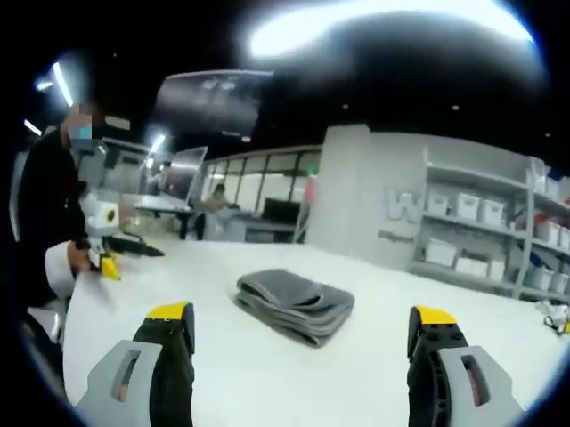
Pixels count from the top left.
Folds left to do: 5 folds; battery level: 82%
### Would the towel seen at (294, 302) be more than 0.2 m from the camera in this shot? Reply YES or NO.
YES

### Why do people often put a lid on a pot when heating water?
A lid traps heat, so the water boils sooner and less energy is used.

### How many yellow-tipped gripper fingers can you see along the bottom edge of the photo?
Two fingers

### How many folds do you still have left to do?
I have 5 folds left to do.

### Compute the depth difference, the spot at pixel (361, 300) minus the spot at pixel (166, 312). (in metres) Answer in a sentence.
The spot at pixel (361, 300) sits deeper in the scene than the spot at pixel (166, 312), by 0.383 m.

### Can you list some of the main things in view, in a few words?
Folded cloth, white table, shelves, bins, grippers, people

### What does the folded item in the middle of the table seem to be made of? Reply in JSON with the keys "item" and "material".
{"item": "folded item", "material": "fabric"}

